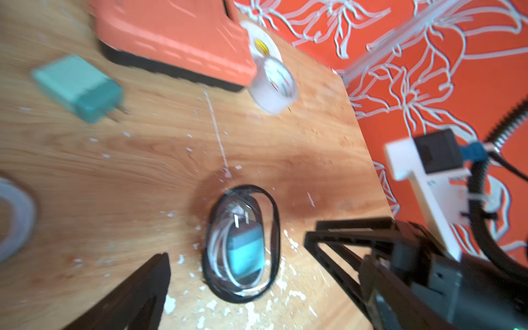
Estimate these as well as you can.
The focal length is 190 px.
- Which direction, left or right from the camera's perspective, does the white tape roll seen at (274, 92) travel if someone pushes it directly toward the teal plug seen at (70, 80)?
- Left.
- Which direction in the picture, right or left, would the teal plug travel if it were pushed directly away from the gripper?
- Left.
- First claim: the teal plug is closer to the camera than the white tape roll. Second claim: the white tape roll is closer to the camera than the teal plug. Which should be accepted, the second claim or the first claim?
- The first claim.
